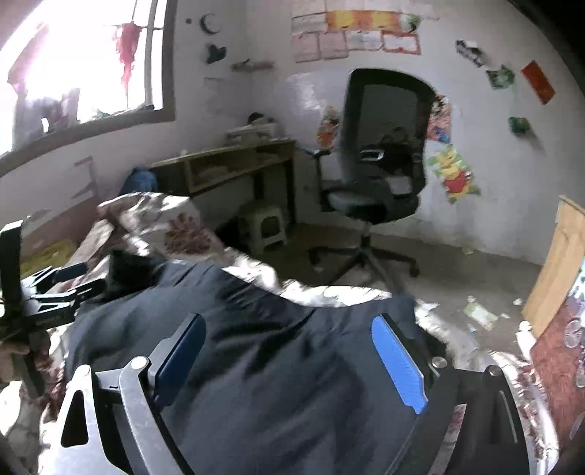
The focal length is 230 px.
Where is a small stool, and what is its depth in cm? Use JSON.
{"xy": [260, 223], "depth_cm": 147.4}
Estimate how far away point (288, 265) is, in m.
1.404
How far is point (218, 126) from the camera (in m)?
1.328
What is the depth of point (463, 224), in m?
1.343
